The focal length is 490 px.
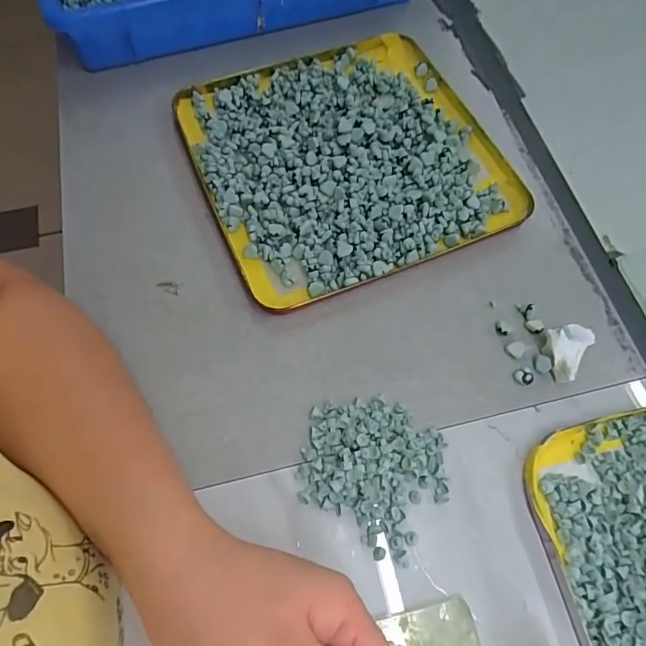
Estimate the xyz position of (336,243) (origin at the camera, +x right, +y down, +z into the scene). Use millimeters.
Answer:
(11, -60, 367)

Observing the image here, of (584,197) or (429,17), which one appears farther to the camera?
(429,17)

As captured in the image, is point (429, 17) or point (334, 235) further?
point (429, 17)

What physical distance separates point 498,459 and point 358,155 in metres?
0.254

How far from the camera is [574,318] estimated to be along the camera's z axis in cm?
35.9

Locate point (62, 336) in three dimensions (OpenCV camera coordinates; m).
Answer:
(-0.150, 0.008, 0.279)

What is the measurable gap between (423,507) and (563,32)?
0.438 meters

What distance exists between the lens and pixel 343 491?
0.299 metres

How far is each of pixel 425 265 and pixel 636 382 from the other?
0.170 meters

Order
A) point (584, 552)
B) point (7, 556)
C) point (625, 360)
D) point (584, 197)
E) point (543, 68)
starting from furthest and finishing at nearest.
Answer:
point (543, 68) > point (584, 197) > point (625, 360) > point (584, 552) > point (7, 556)

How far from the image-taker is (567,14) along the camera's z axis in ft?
1.451

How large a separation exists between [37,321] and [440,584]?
282 millimetres

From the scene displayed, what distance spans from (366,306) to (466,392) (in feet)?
0.310

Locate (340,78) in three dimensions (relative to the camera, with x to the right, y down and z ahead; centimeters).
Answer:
(1.6, -21.8, 43.4)

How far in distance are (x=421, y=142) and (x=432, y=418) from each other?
23.2 centimetres

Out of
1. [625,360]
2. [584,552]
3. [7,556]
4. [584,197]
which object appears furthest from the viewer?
[584,197]

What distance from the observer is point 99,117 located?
0.462 metres

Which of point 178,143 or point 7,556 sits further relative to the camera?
point 178,143

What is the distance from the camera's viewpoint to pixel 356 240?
0.367m

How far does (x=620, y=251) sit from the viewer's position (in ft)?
1.276

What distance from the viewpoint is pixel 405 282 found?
14.83 inches

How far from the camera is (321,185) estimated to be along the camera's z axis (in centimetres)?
39.0

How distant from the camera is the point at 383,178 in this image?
38.6 cm
